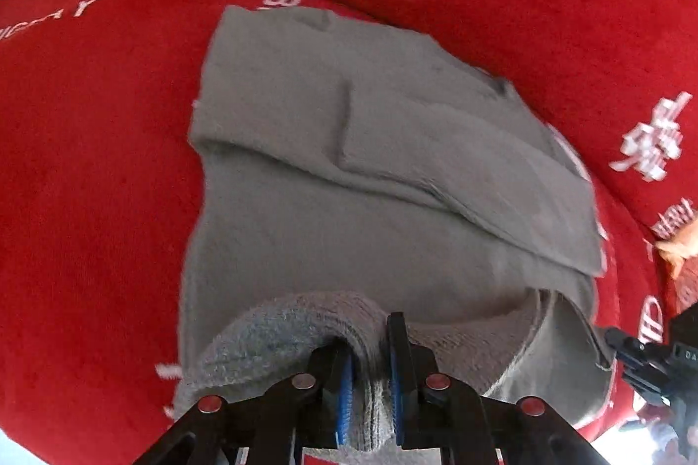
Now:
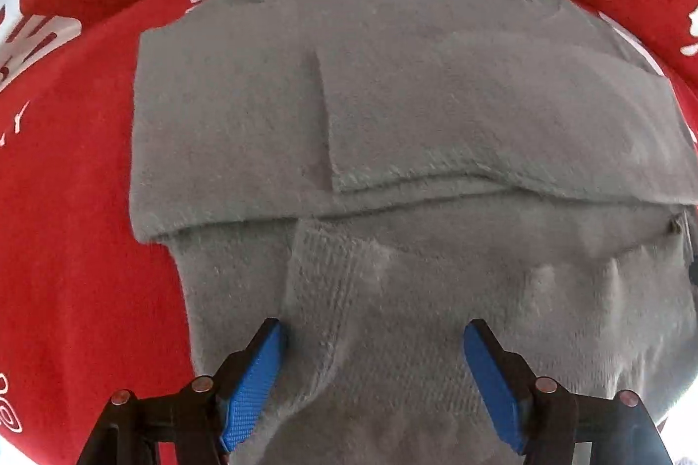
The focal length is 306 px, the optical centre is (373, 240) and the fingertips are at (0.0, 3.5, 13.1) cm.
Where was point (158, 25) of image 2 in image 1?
[238, 6]
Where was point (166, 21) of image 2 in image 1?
[243, 5]
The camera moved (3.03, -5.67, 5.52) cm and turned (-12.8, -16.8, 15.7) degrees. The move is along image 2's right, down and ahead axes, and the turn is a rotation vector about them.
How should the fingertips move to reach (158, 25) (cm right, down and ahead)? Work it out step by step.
Same point in image 1: (238, 6)
Lens distortion: too large to triangulate
Depth ≈ 14.0 cm
Right of the camera ≈ -16.0 cm
Down from the camera ≈ -15.9 cm
From the fingertips = (right, down, depth) − fingertips = (-16.0, -15.9, 14.0) − (0.0, 3.5, 13.1) = (-16.0, -19.4, 0.9) cm
If I closed now, would that point be between the fingertips? no
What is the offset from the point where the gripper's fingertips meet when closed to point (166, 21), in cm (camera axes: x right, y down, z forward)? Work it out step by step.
Same point in image 1: (243, 5)
Lens distortion: too large to triangulate
Depth ≈ 14.0 cm
Right of the camera ≈ -15.2 cm
Down from the camera ≈ -16.1 cm
From the fingertips = (right, down, depth) − fingertips = (-15.2, -16.1, 14.0) − (0.0, 3.5, 13.1) = (-15.2, -19.6, 0.9) cm
If I closed now, would that point be between the fingertips? no
